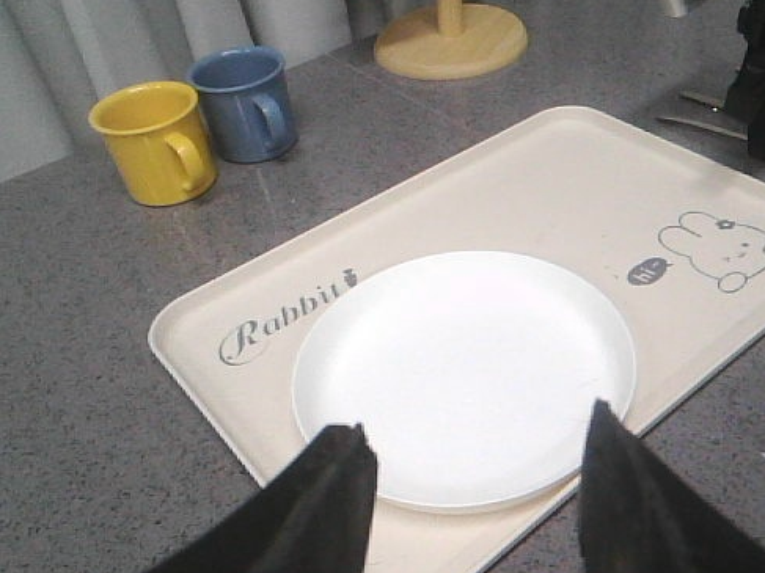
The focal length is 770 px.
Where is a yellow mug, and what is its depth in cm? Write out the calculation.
Location: (150, 126)
Endpoints: (137, 85), (167, 204)
Span in the image = √((167 − 137)² + (204 − 85)²) = 123 px
Real span ≈ 9.2 cm
Distance from the camera = focal length × real span / span in the image = 770 × 9.2 / 123 = 57.6 cm
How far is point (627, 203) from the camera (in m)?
0.54
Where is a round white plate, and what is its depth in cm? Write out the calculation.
Location: (470, 361)
Endpoints: (294, 381), (633, 381)
Span in the image = 633 − 294 = 339 px
Real span ≈ 17.8 cm
Distance from the camera = focal length × real span / span in the image = 770 × 17.8 / 339 = 40.4 cm
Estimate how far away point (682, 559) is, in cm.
8.1
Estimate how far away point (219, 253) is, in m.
0.53
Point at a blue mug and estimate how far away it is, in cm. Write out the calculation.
Location: (241, 83)
Endpoints: (232, 50), (253, 162)
Span in the image = √((253 − 232)² + (162 − 50)²) = 114 px
Real span ≈ 9.2 cm
Distance from the camera = focal length × real span / span in the image = 770 × 9.2 / 114 = 62.1 cm
